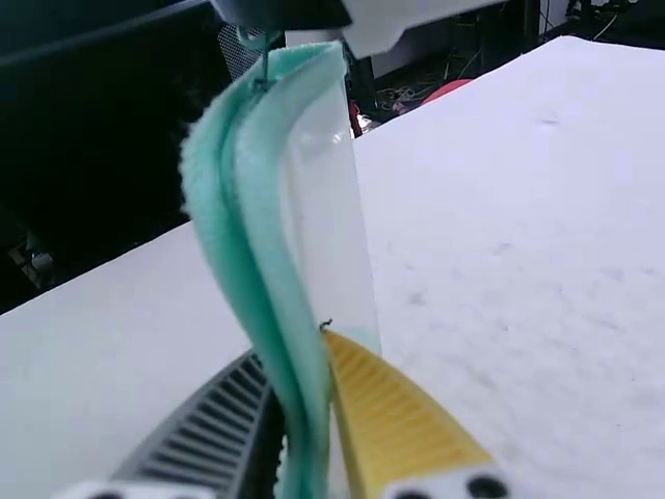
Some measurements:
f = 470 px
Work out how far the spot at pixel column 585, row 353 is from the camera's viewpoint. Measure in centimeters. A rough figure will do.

27 cm, roughly.

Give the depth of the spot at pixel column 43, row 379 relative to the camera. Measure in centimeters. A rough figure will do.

Close to 34 cm.

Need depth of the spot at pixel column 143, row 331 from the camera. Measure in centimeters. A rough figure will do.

36 cm, roughly.

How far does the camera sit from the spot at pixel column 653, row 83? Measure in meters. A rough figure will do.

Depth: 0.49 m.

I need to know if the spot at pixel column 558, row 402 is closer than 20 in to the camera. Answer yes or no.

yes

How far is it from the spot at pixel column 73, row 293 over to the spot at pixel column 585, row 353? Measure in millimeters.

I'd say 397 mm.

